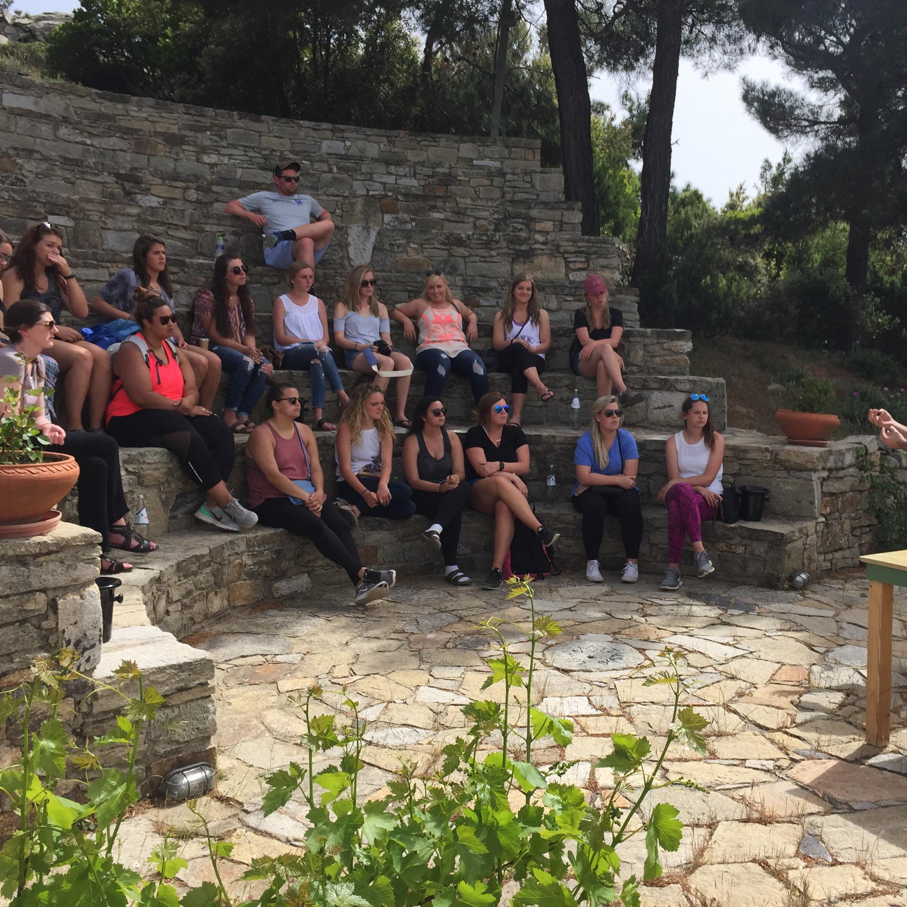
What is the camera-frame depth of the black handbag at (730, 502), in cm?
627.7
